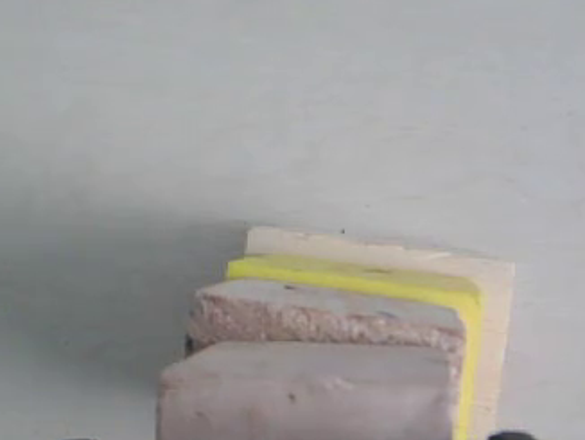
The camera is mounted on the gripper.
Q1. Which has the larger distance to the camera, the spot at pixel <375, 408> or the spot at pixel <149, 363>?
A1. spot at pixel <149, 363>

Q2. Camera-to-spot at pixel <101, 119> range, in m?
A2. 0.365

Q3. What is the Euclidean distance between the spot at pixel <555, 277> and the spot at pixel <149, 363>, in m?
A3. 0.164

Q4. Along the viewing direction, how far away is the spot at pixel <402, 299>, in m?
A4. 0.175

